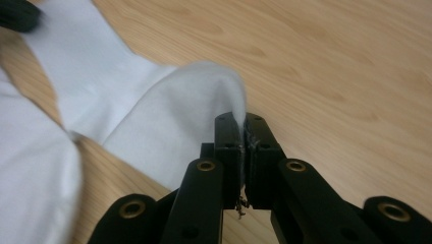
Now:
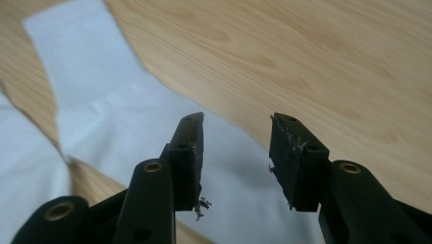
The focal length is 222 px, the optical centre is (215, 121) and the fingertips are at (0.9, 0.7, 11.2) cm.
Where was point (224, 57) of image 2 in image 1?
[218, 48]
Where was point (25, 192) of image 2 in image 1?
[40, 171]
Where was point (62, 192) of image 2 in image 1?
[74, 170]
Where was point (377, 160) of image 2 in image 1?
[362, 138]
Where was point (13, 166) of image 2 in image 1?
[26, 148]
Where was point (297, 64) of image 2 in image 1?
[286, 54]
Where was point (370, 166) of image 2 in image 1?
[355, 143]
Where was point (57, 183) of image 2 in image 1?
[68, 162]
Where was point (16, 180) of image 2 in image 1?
[30, 160]
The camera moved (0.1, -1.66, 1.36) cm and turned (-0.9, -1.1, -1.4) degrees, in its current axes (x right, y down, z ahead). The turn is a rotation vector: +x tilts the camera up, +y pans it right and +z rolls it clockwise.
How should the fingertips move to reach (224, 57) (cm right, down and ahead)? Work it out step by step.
Same point in image 1: (218, 48)
Lens distortion: small
With the camera's turn undone = (218, 48) rotated by (0.9, 1.1, 1.4) degrees = (224, 44)
Disparity in y = 44 - 57 = -13 px
Pixels from centre = 44 - 121 = -77 px
Depth = (focal length * move down - pixels from centre * move ahead) / disparity = (222 * (-1.66) - (-77) * 1.36) / (-13) = (-368.52 - (-104.72)) / (-13) = -263.8 / (-13) = 20.3 cm
Right of the camera = (x - centre x) * depth / focal length = (224 - 215) * 20.3 / 222 = 0.8 cm
Down from the camera = (y - centre y) * depth / focal length = (57 - 121) * 20.3 / 222 = -5.9 cm
From the fingertips = (right, down, depth) - fingertips = (0.8, -5.9, 20.3) - (0.9, 0.7, 11.2) = (-0.1, -6.6, 9.1) cm
Between the fingers? no
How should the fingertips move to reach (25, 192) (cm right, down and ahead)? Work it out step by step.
Same point in image 1: (40, 171)
Lens distortion: small
With the camera's turn undone = (40, 171) rotated by (0.9, 1.1, 1.4) degrees = (46, 162)
Disparity in y = 162 - 192 = -30 px
Pixels from centre = 162 - 121 = 41 px
Depth = (focal length * move down - pixels from centre * move ahead) / disparity = (222 * (-1.66) - 41 * 1.36) / (-30) = (-368.52 - 55.76) / (-30) = -424.28 / (-30) = 14.1 cm
Right of the camera = (x - centre x) * depth / focal length = (25 - 215) * 14.1 / 222 = -12.1 cm
Down from the camera = (y - centre y) * depth / focal length = (192 - 121) * 14.1 / 222 = 4.5 cm
From the fingertips = (right, down, depth) - fingertips = (-12.1, 4.5, 14.1) - (0.9, 0.7, 11.2) = (-13.0, 3.8, 2.9) cm
Between the fingers? no
